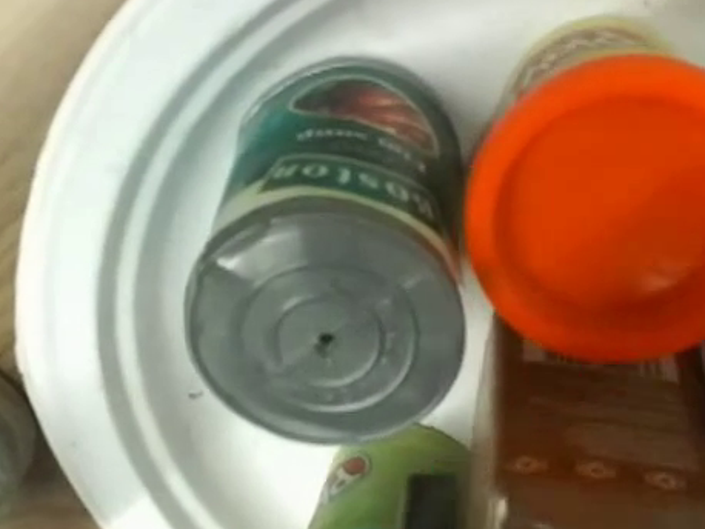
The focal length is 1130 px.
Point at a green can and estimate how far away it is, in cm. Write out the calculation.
Location: (322, 302)
Edge pixels: (203, 250), (457, 250)
Apparent size = 457 - 203 = 254 px
Physical size ~ 3.9 cm
Depth = focal length * physical size / apparent size = 1130 * 3.9 / 254 = 17.4 cm
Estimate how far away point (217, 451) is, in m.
0.267
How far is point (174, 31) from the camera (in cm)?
19.8
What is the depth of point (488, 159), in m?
0.172
